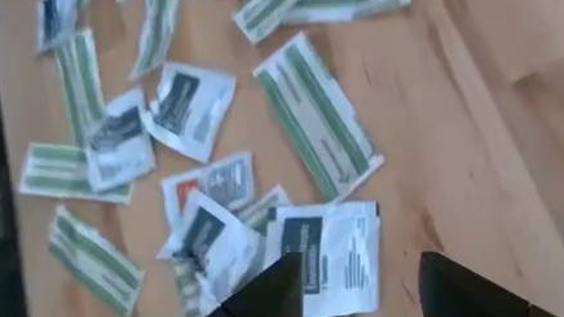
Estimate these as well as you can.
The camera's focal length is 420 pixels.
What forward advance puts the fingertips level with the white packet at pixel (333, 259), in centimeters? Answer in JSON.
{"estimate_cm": 7.3}
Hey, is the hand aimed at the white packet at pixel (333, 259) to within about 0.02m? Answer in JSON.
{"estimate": false}
